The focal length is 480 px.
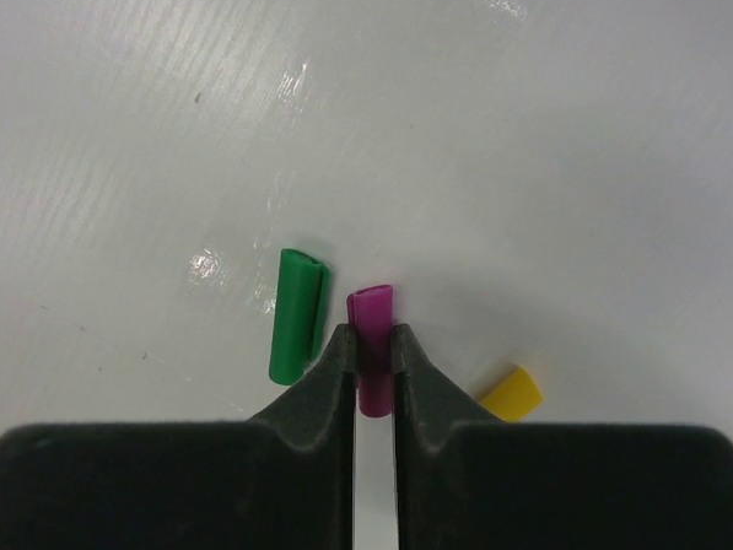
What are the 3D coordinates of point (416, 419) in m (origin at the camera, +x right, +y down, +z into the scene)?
(0.008, 0.023, 0.076)

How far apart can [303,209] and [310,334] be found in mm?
37

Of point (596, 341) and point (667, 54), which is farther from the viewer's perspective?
point (596, 341)

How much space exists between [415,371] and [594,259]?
7.3 centimetres

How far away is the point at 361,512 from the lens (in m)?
0.171

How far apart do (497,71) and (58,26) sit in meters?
0.118

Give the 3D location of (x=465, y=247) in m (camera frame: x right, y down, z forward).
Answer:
(0.029, -0.008, 0.142)

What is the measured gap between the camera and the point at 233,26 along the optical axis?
12.9 cm

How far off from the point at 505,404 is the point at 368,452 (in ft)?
0.163

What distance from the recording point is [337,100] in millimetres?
132

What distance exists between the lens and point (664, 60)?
0.410 feet

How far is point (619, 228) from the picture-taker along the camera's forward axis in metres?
0.138

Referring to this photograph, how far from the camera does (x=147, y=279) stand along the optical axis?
0.150 m

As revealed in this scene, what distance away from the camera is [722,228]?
0.447 feet

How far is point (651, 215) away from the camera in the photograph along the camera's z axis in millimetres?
136

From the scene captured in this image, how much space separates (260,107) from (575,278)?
0.103 m

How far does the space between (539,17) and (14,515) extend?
141mm

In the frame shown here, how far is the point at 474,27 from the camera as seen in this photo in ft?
0.412

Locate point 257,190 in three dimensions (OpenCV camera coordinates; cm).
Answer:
(-3.2, -2.4, 14.1)

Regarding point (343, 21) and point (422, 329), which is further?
point (422, 329)
